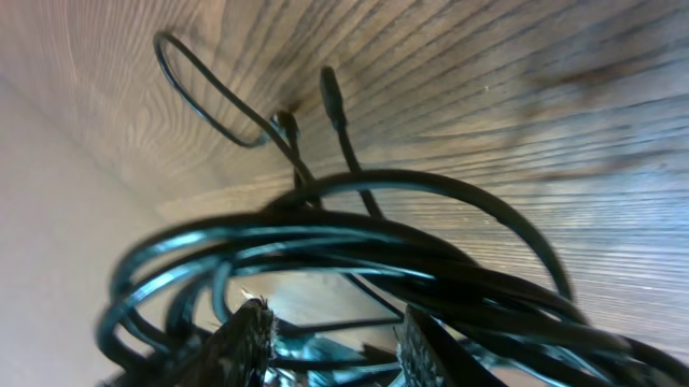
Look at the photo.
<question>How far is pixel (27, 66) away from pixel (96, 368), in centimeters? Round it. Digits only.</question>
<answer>56</answer>
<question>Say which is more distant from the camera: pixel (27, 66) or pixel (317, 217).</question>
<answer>pixel (27, 66)</answer>
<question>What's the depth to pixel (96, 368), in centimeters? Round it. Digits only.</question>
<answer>68</answer>
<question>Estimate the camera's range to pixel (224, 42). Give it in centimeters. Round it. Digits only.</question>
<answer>21</answer>
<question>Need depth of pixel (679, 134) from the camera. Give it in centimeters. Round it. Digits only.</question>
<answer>12</answer>
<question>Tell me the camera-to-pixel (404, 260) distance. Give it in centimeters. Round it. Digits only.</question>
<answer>9</answer>
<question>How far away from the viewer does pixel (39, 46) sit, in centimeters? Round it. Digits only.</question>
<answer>42</answer>
